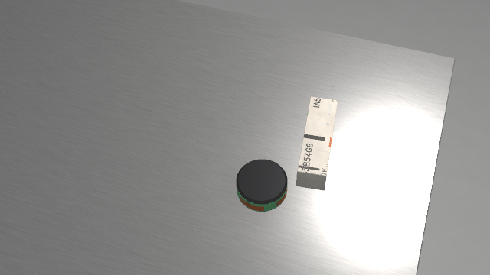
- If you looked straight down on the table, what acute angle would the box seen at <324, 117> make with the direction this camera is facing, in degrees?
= 15
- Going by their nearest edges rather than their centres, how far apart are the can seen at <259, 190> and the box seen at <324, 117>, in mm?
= 15
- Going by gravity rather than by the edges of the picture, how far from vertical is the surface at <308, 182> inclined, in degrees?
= 0
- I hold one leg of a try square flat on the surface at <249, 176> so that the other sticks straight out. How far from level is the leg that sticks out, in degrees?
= 90
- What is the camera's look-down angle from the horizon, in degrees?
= 56
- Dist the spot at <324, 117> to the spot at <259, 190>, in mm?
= 174
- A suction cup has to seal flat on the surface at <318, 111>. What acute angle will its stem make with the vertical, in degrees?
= 0
